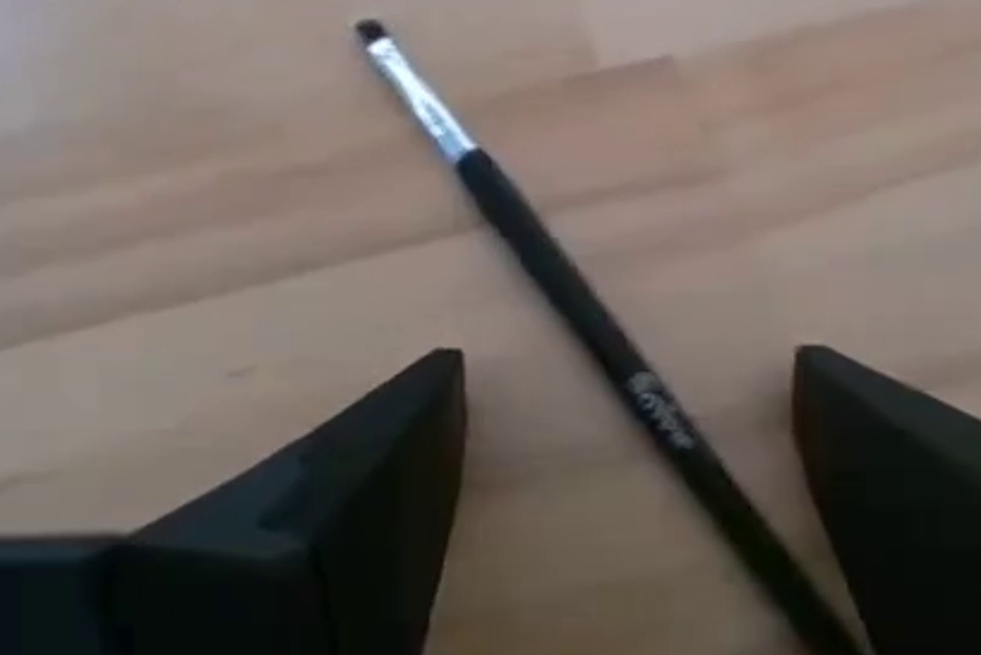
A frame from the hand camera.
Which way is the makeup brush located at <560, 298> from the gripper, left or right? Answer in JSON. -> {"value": "left"}
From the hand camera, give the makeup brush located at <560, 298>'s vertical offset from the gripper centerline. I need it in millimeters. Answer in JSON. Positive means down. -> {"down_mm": -10}
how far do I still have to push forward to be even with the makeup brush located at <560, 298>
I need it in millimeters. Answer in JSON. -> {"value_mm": 9}
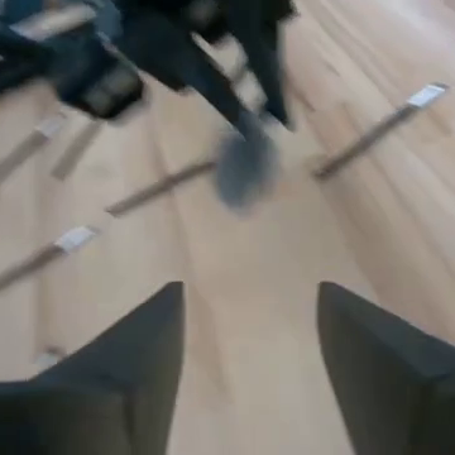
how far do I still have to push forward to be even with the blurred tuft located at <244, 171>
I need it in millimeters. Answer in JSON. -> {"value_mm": 257}
